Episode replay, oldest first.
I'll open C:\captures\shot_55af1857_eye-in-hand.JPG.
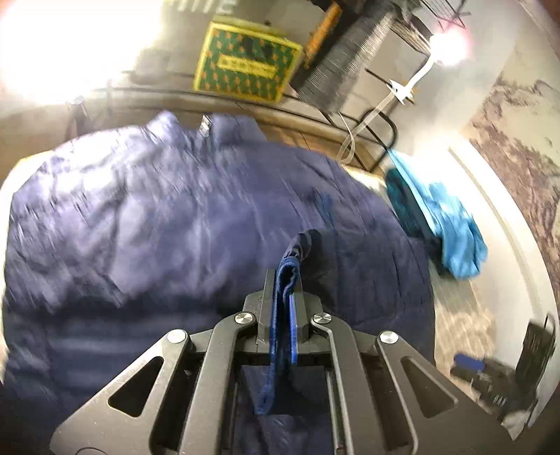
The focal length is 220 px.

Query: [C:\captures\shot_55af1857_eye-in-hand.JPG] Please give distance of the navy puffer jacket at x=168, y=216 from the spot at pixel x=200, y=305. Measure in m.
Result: 0.097
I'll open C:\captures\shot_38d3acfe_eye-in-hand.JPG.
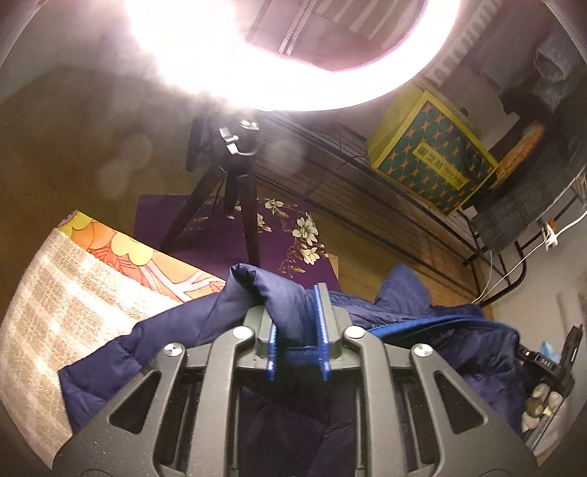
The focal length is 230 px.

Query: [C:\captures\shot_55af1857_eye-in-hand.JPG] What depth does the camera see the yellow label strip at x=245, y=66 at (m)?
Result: 0.590
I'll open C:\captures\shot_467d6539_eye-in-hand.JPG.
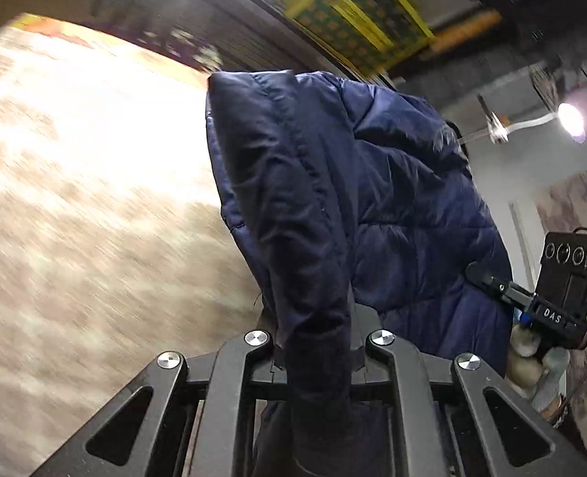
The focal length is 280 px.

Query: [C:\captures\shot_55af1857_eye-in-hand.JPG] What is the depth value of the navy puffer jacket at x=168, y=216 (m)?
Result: 0.198
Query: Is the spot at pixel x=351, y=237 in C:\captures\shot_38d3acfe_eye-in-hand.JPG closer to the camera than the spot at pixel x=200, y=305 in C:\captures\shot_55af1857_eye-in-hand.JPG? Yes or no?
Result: No.
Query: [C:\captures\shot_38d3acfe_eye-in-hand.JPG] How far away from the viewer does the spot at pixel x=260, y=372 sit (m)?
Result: 0.062
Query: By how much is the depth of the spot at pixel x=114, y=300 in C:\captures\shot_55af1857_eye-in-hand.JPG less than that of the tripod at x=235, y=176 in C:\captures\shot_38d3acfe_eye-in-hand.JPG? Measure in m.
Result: 0.067
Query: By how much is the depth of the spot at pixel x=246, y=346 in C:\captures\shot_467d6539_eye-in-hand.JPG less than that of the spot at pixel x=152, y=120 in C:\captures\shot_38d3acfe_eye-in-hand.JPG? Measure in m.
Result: 0.580
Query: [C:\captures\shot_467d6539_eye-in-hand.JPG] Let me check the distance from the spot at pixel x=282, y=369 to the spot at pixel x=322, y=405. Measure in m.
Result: 0.018
